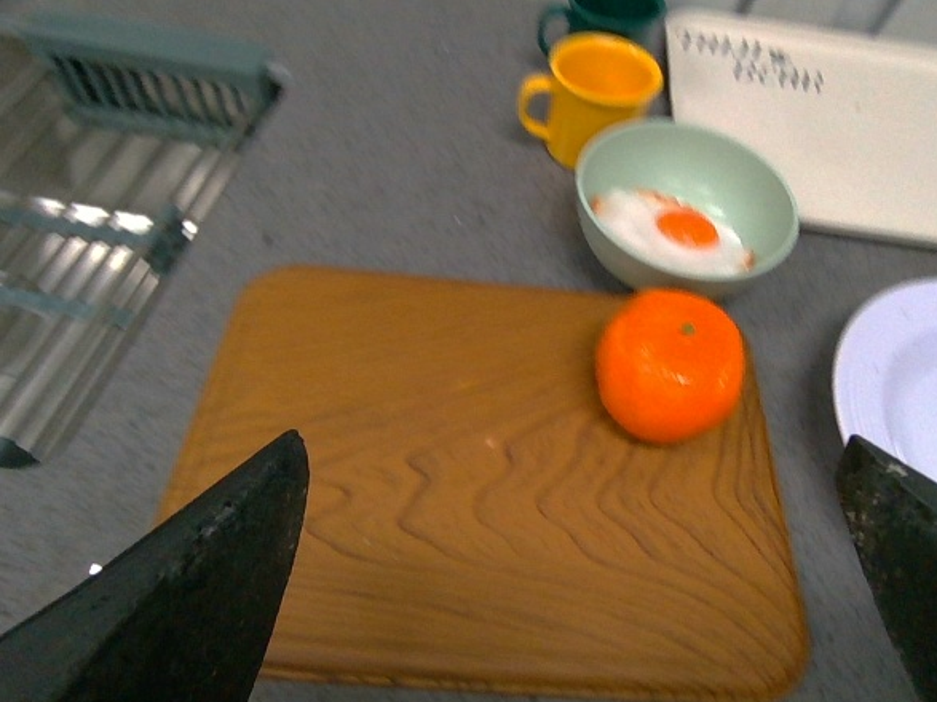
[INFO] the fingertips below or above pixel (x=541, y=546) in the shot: Above
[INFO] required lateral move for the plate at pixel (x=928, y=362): Right
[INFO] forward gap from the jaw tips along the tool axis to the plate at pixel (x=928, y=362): 0.239 m
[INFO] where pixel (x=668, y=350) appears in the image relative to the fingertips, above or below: Above
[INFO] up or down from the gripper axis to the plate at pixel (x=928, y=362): Down
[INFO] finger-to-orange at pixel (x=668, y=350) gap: 0.205 m
